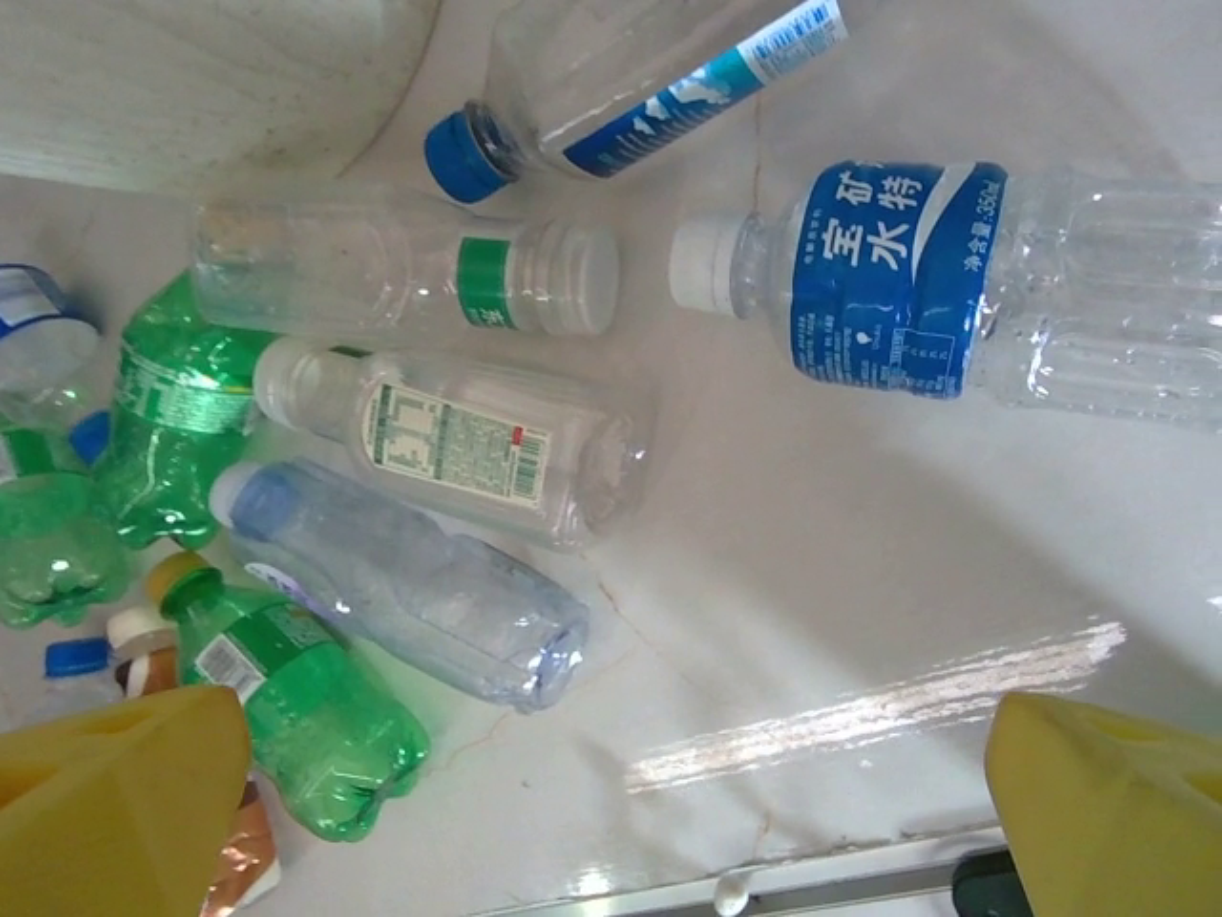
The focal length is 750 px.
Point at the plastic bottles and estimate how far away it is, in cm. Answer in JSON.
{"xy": [447, 442], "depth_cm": 25.4}
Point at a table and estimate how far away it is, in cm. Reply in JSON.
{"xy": [860, 575], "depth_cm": 25.8}
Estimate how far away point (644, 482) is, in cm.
28.9
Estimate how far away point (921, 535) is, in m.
0.248
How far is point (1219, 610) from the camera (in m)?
0.216
